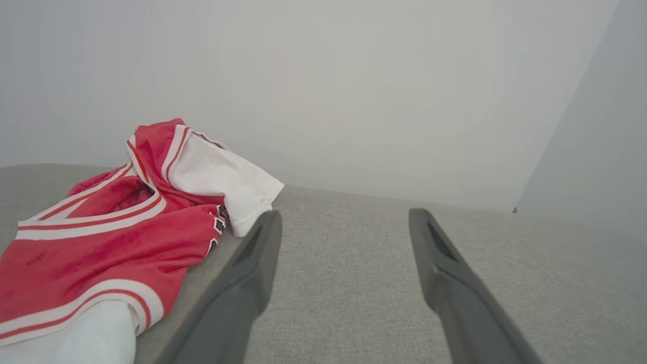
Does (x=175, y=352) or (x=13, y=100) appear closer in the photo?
(x=175, y=352)

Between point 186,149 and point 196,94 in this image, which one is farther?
point 196,94

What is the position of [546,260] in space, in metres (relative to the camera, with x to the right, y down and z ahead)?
(0.276, 0.099, 0.377)

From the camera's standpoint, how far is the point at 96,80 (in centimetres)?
53.1

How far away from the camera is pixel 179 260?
0.262m

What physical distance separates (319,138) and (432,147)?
0.801 feet

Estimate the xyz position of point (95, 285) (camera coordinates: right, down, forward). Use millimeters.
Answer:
(-150, 68, 222)

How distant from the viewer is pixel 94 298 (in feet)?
0.696

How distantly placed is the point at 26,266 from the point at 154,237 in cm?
8.1

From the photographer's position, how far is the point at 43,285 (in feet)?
0.743

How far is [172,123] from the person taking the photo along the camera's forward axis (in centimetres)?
34.5

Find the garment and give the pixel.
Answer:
(104, 246)

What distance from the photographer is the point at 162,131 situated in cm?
33.9

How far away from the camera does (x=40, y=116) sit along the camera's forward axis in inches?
21.77

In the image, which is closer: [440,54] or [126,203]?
[126,203]

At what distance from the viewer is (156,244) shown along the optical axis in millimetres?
258

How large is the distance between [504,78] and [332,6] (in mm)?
370

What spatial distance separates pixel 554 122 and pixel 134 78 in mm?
834
